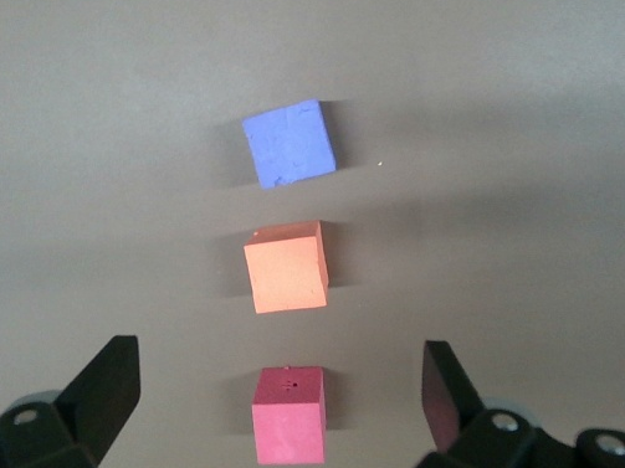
fingertips to the orange block @ (287, 267) under 50 cm? yes
State the up/down offset of the pinkish-red cube @ (290, 394) from the gripper's pointing line in the gripper's own frame. I need it in cm. A rough figure will do. Number only. Use signs: + is up. -15
Compute the distance along the gripper's forward axis from the finger tips to the pinkish-red cube @ (290, 394). I need it in cm. A rough figure will do. Number only. 25
